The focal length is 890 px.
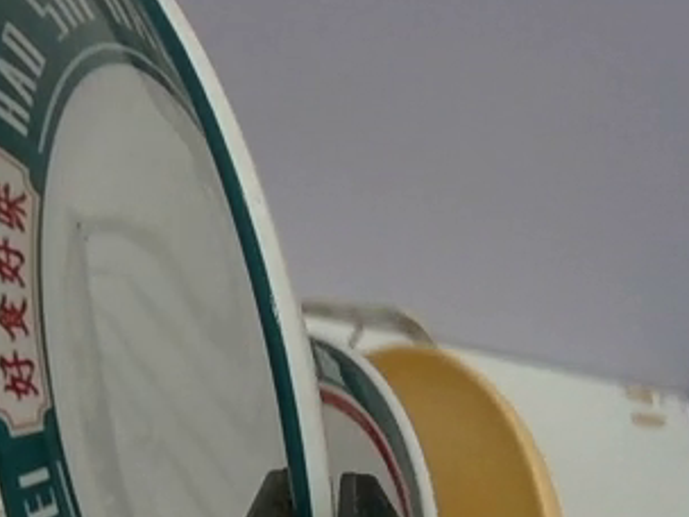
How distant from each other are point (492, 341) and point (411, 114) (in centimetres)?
21.1

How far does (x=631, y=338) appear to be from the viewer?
1.965ft

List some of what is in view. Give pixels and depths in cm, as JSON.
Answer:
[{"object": "tan-yellow plate", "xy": [488, 488], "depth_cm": 33.0}]

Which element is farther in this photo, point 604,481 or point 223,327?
point 604,481

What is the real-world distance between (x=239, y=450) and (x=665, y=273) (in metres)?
0.416

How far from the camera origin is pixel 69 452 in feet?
0.833

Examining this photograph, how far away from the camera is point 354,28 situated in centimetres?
39.7

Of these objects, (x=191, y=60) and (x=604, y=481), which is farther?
(x=604, y=481)

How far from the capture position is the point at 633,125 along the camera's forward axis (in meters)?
0.450

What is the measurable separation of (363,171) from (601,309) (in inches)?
7.96

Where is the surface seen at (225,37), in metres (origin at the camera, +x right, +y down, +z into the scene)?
(-0.052, -0.095, 0.398)

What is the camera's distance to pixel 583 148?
461 mm

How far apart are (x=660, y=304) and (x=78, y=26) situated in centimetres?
46.2

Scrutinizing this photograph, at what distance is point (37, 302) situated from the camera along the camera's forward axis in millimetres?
254

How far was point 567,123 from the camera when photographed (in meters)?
0.446

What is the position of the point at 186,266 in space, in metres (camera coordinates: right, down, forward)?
(-0.036, 0.002, 0.202)

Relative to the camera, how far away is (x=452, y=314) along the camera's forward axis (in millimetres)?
569

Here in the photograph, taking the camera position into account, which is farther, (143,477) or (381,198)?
(381,198)
